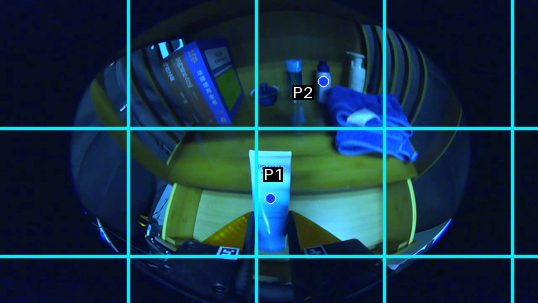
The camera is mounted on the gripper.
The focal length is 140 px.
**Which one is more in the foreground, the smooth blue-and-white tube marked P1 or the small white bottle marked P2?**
the smooth blue-and-white tube

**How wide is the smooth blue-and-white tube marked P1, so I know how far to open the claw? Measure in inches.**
~1.3 inches

